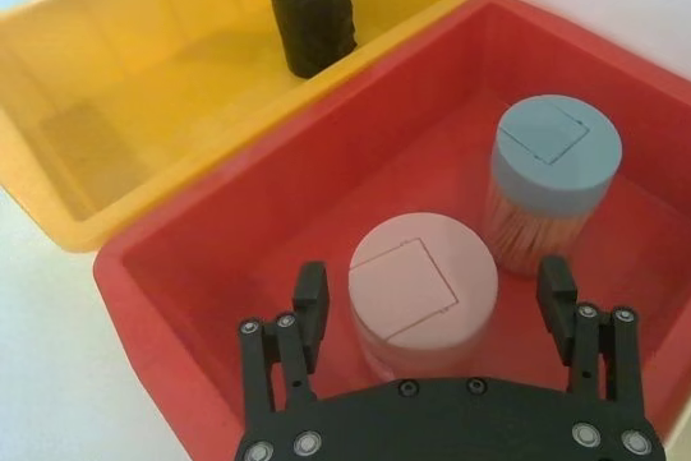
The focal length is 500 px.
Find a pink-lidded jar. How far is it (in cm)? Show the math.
Location: (422, 285)
Edges: (351, 300), (497, 289)
Size in pixels = sqrt((497 - 351)^2 + (300 - 289)^2) = 146 px
Physical size ≈ 4.7 cm
Depth = focal length * physical size / size in pixels = 500 * 4.7 / 146 = 16.1 cm
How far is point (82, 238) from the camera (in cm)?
19.7
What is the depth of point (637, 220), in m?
0.27
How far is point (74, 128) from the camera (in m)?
0.32
